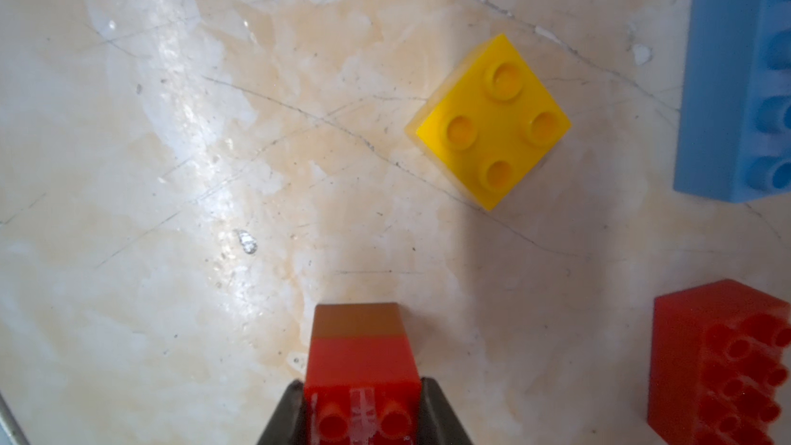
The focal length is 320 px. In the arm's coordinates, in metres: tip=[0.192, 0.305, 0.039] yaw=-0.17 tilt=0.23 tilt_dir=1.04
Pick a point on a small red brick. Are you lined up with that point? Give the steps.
Small red brick: pixel (361, 360)
Spot straight below the gripper: (360, 407)
Error right in the image ≈ 0.000 m
Error up in the image ≈ 0.016 m
Image right, in the arm's axes = (cos(yaw), sin(yaw)) = (cos(-0.17), sin(-0.17)) = (0.986, -0.169)
Image up, in the arm's axes = (-sin(yaw), cos(yaw)) = (0.169, 0.986)
Move = error right × image right + error up × image up = 0.000 × (0.986, -0.169) + 0.016 × (0.169, 0.986) = (0.003, 0.016) m
Target = tip + move = (0.192, 0.305) + (0.003, 0.016) = (0.195, 0.321) m
Length of the move = √(0.003² + 0.016²) = 0.016 m
Lined up (within 0.02 m)? 0.016 < 0.02, so yes
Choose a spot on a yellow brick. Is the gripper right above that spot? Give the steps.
Yellow brick: pixel (495, 121)
Spot straight below the gripper: (360, 407)
Error right in the image ≈ 0.038 m
Error up in the image ≈ 0.076 m
Image right, in the arm's axes = (cos(yaw), sin(yaw)) = (cos(-0.17), sin(-0.17)) = (0.986, -0.169)
Image up, in the arm's axes = (-sin(yaw), cos(yaw)) = (0.169, 0.986)
Move = error right × image right + error up × image up = 0.038 × (0.986, -0.169) + 0.076 × (0.169, 0.986) = (0.050, 0.069) m
Target = tip + move = (0.192, 0.305) + (0.050, 0.069) = (0.242, 0.374) m
Length of the move = √(0.050² + 0.069²) = 0.085 m
Lined up (within 0.02 m)? 0.085 ≥ 0.02, so no
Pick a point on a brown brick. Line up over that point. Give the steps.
Brown brick: pixel (356, 318)
Spot straight below the gripper: (360, 407)
Error right in the image ≈ 0.000 m
Error up in the image ≈ 0.016 m
Image right, in the arm's axes = (cos(yaw), sin(yaw)) = (cos(-0.17), sin(-0.17)) = (0.986, -0.169)
Image up, in the arm's axes = (-sin(yaw), cos(yaw)) = (0.169, 0.986)
Move = error right × image right + error up × image up = 0.000 × (0.986, -0.169) + 0.016 × (0.169, 0.986) = (0.003, 0.016) m
Target = tip + move = (0.192, 0.305) + (0.003, 0.016) = (0.195, 0.321) m
Length of the move = √(0.003² + 0.016²) = 0.016 m
Already lined up (within 0.02 m)? 0.016 < 0.02, so yes
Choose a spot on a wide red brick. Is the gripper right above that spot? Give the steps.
Wide red brick: pixel (718, 375)
Spot straight below the gripper: (360, 407)
Error right in the image ≈ 0.136 m
Error up in the image ≈ -0.008 m (measured in the arm's xy plane; from this camera angle, the point appears above the landing spot)
Image right, in the arm's axes = (cos(yaw), sin(yaw)) = (cos(-0.17), sin(-0.17)) = (0.986, -0.169)
Image up, in the arm's axes = (-sin(yaw), cos(yaw)) = (0.169, 0.986)
Move = error right × image right + error up × image up = 0.136 × (0.986, -0.169) + (-0.008) × (0.169, 0.986) = (0.133, -0.031) m
Target = tip + move = (0.192, 0.305) + (0.133, -0.031) = (0.325, 0.274) m
Length of the move = √(0.133² + (-0.031)²) = 0.137 m
Lined up (within 0.02 m)? 0.137 ≥ 0.02, so no
